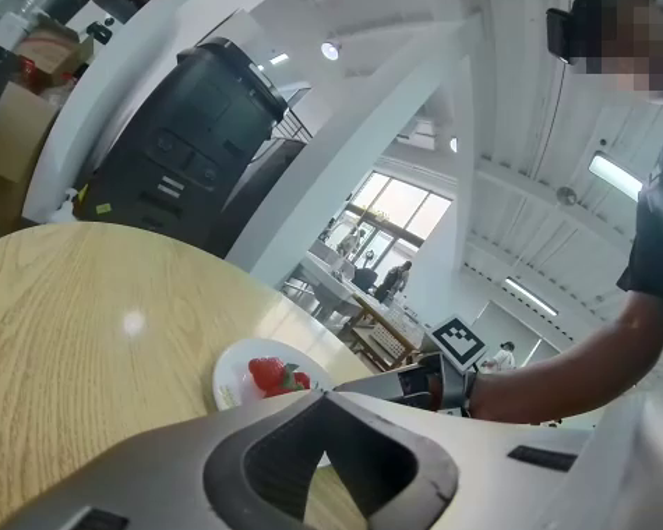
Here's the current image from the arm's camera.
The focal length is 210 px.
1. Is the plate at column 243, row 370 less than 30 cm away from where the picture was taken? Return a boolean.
True
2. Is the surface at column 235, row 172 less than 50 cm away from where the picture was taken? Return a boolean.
False
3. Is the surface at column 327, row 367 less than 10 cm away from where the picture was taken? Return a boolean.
False
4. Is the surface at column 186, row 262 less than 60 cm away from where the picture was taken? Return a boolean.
True
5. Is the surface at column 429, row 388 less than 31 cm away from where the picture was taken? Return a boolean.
True
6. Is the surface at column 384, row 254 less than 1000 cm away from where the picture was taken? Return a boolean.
True
